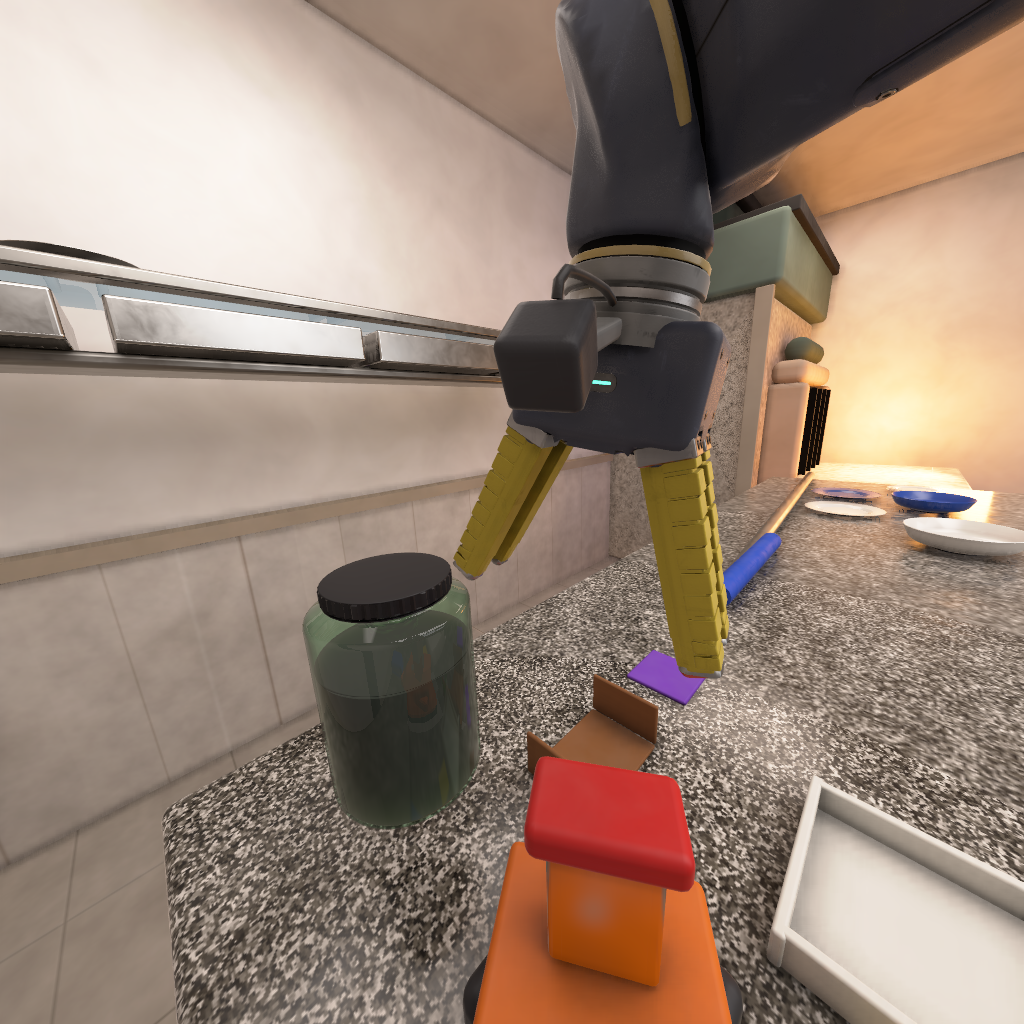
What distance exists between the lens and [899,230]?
308.7cm

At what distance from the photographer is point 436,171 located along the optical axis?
1987mm

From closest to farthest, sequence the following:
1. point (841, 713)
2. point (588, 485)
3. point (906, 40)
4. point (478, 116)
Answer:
point (906, 40)
point (841, 713)
point (478, 116)
point (588, 485)

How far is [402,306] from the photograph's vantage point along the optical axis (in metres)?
1.966

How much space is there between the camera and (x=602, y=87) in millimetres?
125

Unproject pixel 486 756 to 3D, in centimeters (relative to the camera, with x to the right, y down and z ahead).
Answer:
(-3.5, 33.1, 51.3)

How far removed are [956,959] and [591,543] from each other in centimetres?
317.2

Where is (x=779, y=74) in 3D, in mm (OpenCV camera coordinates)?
(69, -112, 97)

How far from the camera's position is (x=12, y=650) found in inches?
46.70

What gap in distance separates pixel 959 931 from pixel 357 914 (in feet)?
1.725

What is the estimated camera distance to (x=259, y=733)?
1724 mm

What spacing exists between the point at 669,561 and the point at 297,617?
197.6 centimetres

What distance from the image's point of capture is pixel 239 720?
165.9 centimetres

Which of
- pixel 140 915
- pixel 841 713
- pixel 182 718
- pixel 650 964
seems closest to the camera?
pixel 650 964

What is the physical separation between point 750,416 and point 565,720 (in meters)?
2.712

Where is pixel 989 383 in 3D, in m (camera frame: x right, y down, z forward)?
(3.679, -0.990, 2.919)

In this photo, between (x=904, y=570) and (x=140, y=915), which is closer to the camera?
(x=904, y=570)

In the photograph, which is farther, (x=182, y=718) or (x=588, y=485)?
(x=588, y=485)

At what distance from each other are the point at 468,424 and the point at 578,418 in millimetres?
2273

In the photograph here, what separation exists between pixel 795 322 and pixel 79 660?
4.692m

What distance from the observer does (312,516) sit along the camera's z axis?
1.723 meters

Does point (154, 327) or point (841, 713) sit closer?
point (841, 713)

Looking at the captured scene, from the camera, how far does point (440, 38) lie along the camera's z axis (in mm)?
1678
